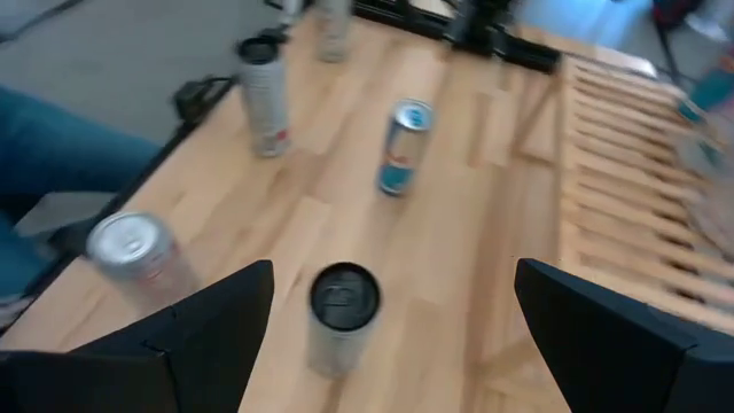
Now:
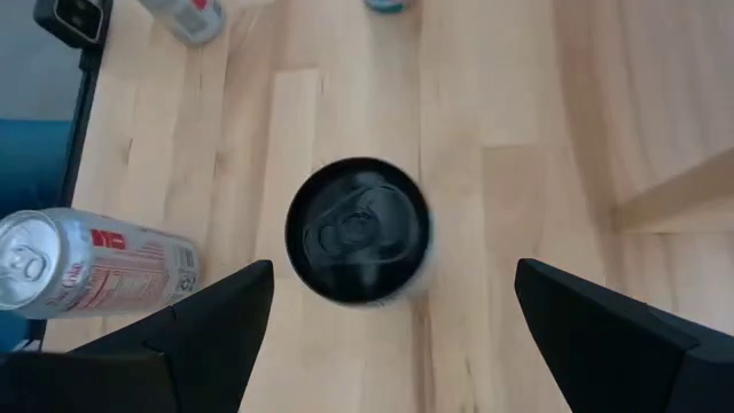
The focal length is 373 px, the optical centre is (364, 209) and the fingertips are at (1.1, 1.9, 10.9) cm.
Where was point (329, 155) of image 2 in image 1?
[315, 264]
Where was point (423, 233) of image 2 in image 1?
[373, 312]
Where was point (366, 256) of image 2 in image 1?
[344, 309]
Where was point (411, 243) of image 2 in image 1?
[367, 312]
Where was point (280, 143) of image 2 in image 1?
[286, 242]
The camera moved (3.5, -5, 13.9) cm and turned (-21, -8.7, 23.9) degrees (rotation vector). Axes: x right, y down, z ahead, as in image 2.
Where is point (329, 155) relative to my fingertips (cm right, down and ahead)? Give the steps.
In image 1: (315, 264)
Lens distortion: small
With the camera's turn undone = (315, 264) rotated by (21, 8.7, -23.9) degrees = (369, 133)
Disparity in x = 369 - 329 = 40 px
Pixels from centre = 369 - 364 = 5 px
Depth = (focal length × move right - pixels from centre × move ahead) / disparity = (373 × 3.5 - 5 × 13.9) / 40 = (1305.5 - 69.5) / 40 = 1236 / 40 = 30.9 cm
Right of the camera = (x - centre x) × depth / focal length = (329 - 364) × 30.9 / 373 = -2.9 cm
Down from the camera = (y - centre y) × depth / focal length = (155 - 209) × 30.9 / 373 = -4.5 cm
From the fingertips = (right, down, depth) - fingertips = (-2.9, -4.5, 30.9) - (1.1, 1.9, 10.9) = (-4.0, -6.4, 20.0) cm
Would closing now pinch that exact spot? no
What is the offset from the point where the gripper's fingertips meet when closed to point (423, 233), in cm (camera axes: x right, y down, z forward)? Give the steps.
In image 1: (373, 312)
Lens distortion: small
With the camera's turn undone = (373, 312) rotated by (21, 8.7, -23.9) degrees = (441, 153)
Disparity in y = 153 - 233 = -80 px
Pixels from centre = 153 - 209 = -56 px
Depth = (focal length × move down - pixels from centre × move ahead) / disparity = (373 × (-5) - (-56) × 13.9) / (-80) = (-1865 - (-778.4)) / (-80) = -1086.6 / (-80) = 13.6 cm
Right of the camera = (x - centre x) × depth / focal length = (423 - 364) × 13.6 / 373 = 2.2 cm
Down from the camera = (y - centre y) × depth / focal length = (233 - 209) × 13.6 / 373 = 0.9 cm
From the fingertips = (right, down, depth) - fingertips = (2.2, 0.9, 13.6) - (1.1, 1.9, 10.9) = (1.1, -1.0, 2.7) cm
Would closing now pinch that exact spot? no
